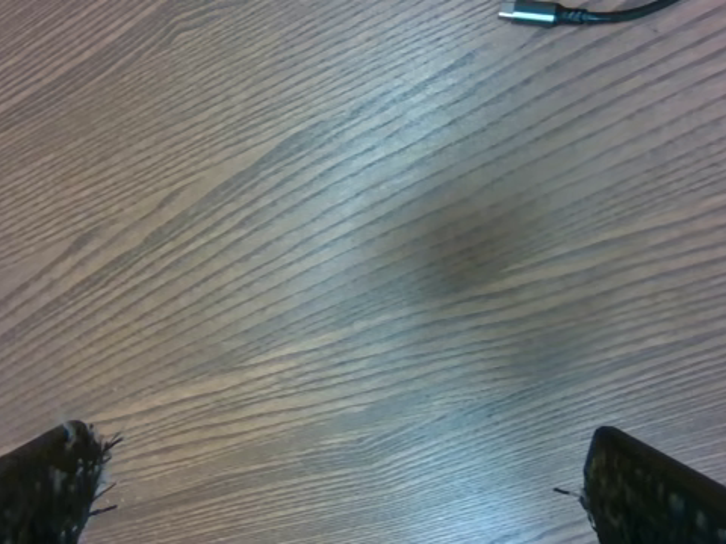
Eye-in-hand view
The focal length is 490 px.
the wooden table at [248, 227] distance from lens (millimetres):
303
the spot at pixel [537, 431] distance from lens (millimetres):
300
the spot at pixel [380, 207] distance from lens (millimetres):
289
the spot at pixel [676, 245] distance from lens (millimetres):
269
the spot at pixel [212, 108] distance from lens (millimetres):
293
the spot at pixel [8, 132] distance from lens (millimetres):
315
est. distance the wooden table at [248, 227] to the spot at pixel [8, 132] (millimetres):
177
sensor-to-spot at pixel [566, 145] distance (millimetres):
268
